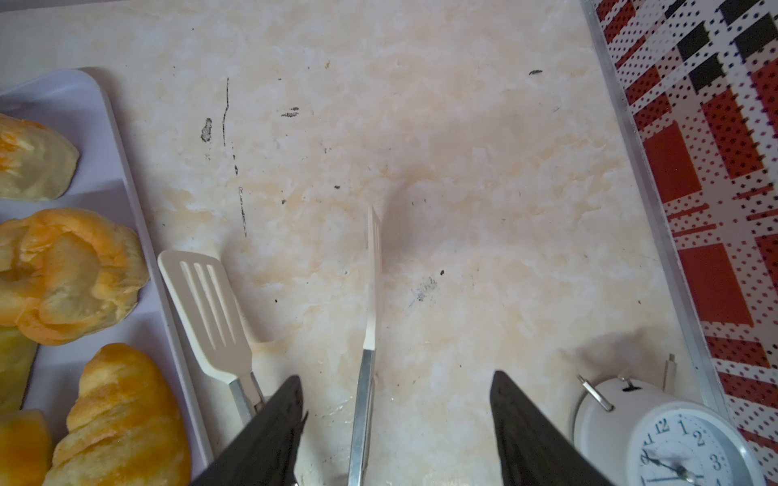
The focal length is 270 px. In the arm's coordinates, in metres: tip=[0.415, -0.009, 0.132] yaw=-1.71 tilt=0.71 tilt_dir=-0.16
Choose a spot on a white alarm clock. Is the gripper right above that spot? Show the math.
White alarm clock: at (674, 442)
Going straight down, the gripper lands at: (387, 347)
Offset right in the image ≈ 0.171 m
Offset up in the image ≈ -0.046 m
Image right, in the arm's axes = (cos(yaw), sin(yaw)) = (cos(-1.71), sin(-1.71)) = (-0.139, -0.990)
Image up, in the arm's axes = (-sin(yaw), cos(yaw)) = (0.990, -0.139)
Move = offset right × image right + offset up × image up = 0.171 × (-0.139, -0.990) + (-0.046) × (0.990, -0.139) = (-0.069, -0.163) m
New position = tip + move = (0.415, -0.009) + (-0.069, -0.163) = (0.346, -0.172) m
Length of the move = √((-0.069)² + (-0.163)²) = 0.177 m
Lined up (within 0.02 m)? 0.177 ≥ 0.02, so no
